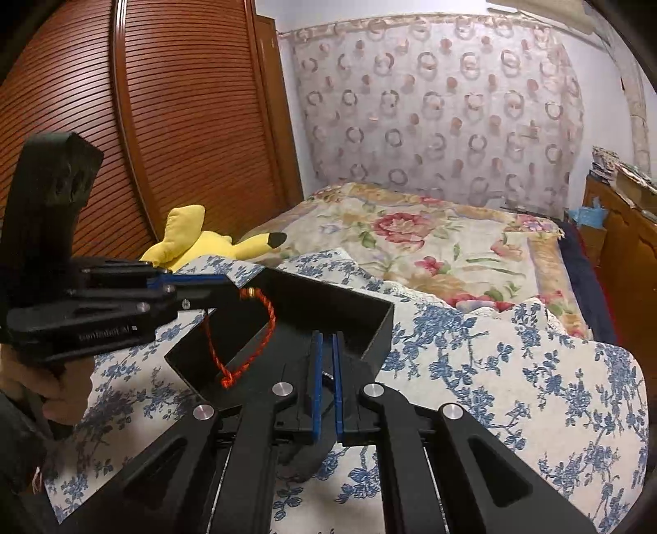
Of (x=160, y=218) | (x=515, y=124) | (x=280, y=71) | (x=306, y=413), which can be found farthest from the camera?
(x=280, y=71)

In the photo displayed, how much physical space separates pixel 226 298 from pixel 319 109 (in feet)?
7.13

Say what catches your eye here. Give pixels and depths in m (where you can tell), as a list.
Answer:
- red cord bracelet (263, 329)
- open black box (370, 325): 0.191 m
- bed (452, 247): 0.841 m
- floral cloth (513, 370): 0.159 m

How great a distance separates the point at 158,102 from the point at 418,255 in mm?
1074

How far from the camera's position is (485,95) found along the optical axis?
3.770ft

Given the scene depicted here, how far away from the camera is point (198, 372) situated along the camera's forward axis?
0.19 m

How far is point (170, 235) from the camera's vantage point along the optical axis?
549 mm

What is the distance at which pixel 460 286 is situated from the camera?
0.65 metres

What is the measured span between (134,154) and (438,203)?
1318 mm

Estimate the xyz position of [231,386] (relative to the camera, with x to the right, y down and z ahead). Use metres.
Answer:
(-0.083, 0.095, 0.195)

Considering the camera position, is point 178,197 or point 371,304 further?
point 178,197

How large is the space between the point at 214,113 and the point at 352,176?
1.42 meters

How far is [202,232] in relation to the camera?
2.135 ft

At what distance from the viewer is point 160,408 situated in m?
0.18

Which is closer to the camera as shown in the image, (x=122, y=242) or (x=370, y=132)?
(x=122, y=242)

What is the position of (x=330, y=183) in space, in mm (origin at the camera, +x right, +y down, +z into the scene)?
(32, -845, 2177)

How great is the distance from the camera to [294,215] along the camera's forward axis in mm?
1141

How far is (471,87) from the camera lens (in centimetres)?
116.5
